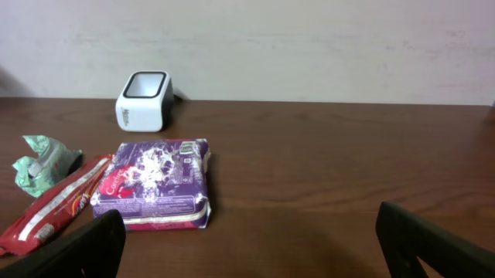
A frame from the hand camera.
<question>Which side of the fingers is the red snack bar on, and how far over (cm)?</question>
<answer>left by 22.2</answer>
<question>What forward advance puts the fingertips level with the red snack bar (cm)? Just the number.</question>
<answer>15.6</answer>
<question>Based on this wrist cam shot, is the teal packet left of where the TCP is now? (Y/N)</question>
<answer>Y</answer>
